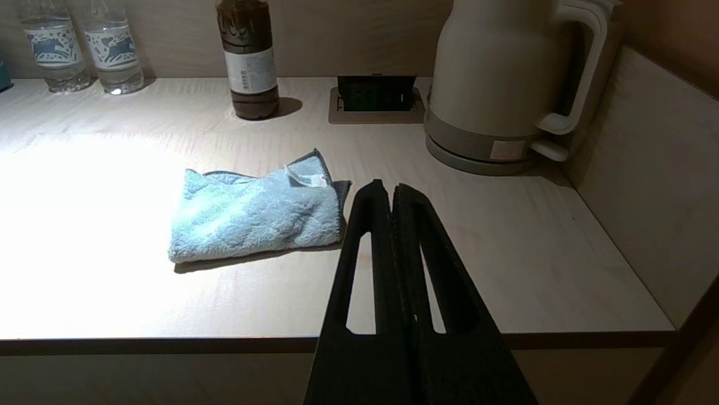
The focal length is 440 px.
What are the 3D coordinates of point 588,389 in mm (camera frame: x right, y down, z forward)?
(195, 159, 374)

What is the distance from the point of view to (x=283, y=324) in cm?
33.9

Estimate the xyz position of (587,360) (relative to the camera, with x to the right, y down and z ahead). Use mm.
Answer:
(181, 125, 350)

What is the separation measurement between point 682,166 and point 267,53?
0.463 metres

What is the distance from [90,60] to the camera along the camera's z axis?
0.706m

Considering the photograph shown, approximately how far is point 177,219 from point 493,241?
0.288 metres

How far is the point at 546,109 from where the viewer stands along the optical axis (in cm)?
46.5

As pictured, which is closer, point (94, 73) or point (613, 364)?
point (613, 364)

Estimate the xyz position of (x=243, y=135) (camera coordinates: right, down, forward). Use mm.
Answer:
(-150, -86, 579)

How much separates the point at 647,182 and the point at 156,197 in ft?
1.519

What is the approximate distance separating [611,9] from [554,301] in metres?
0.246

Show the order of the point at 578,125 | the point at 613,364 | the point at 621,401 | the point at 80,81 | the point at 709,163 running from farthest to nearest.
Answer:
the point at 80,81 → the point at 578,125 → the point at 621,401 → the point at 613,364 → the point at 709,163

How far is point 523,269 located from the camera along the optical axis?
0.389 meters

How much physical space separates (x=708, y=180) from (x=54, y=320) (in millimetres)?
491

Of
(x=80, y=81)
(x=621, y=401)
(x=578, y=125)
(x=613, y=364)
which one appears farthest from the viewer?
(x=80, y=81)

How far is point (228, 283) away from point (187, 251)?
0.044 meters

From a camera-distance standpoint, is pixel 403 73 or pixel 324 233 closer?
pixel 324 233

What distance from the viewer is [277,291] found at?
1.201 ft

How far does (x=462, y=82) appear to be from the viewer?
465mm

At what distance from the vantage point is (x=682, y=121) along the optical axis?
330 millimetres

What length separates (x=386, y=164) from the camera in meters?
0.524

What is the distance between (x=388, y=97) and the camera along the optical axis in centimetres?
64.3

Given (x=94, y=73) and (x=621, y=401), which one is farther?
(x=94, y=73)
